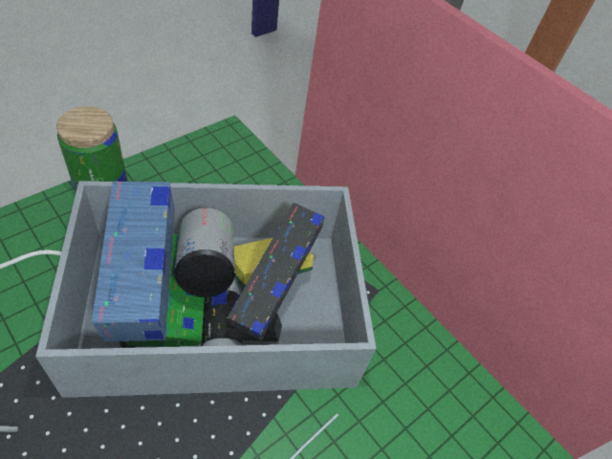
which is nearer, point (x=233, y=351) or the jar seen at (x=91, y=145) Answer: Point (x=233, y=351)
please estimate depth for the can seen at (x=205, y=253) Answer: 0.637 m
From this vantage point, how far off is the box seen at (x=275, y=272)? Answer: 0.664 m
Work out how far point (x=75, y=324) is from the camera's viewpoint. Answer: 0.692 m
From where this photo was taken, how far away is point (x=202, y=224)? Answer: 0.687 m
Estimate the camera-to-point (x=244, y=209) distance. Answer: 0.797 m
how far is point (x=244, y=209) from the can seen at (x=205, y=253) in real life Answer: 0.173 m
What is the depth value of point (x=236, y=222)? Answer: 0.819 m
